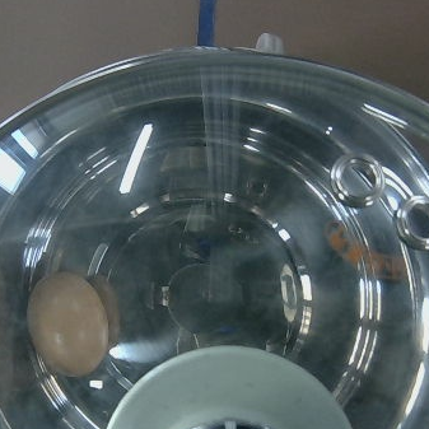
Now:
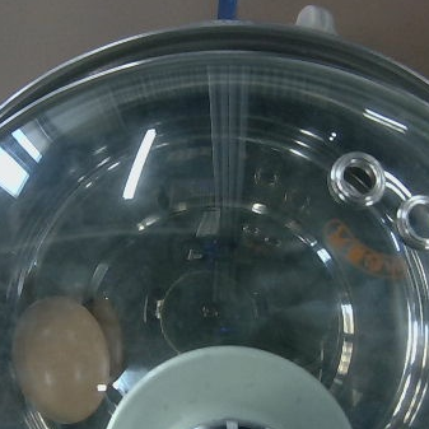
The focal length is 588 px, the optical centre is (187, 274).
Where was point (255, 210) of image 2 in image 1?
[228, 199]
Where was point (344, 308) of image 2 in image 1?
[303, 280]
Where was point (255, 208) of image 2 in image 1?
[228, 196]
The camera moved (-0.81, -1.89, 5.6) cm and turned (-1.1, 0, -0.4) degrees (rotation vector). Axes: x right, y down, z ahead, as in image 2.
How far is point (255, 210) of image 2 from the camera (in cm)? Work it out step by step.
In image 1: (228, 199)
Lens distortion: small
Without the rotation = (228, 199) rotated by (1.1, 0, 0.4) degrees = (229, 188)
Shift in x = 229 - 255 = -26 px
Pixels from centre = 229 - 187 = 42 px
Depth = (focal length * move right - pixels from centre * move ahead) / shift = (588 * (-0.81) - 42 * 5.6) / (-26) = (-476.28 - 235.2) / (-26) = -711.48 / (-26) = 27.4 cm
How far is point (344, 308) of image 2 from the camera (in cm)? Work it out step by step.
In image 1: (303, 280)
Lens distortion: small
Without the rotation = (303, 280) rotated by (1.1, 0, 0.4) degrees = (303, 270)
Shift in x = 303 - 344 = -41 px
Pixels from centre = 303 - 187 = 116 px
Depth = (focal length * move right - pixels from centre * move ahead) / shift = (588 * (-0.81) - 116 * 5.6) / (-41) = (-476.28 - 649.6) / (-41) = -1125.88 / (-41) = 27.5 cm
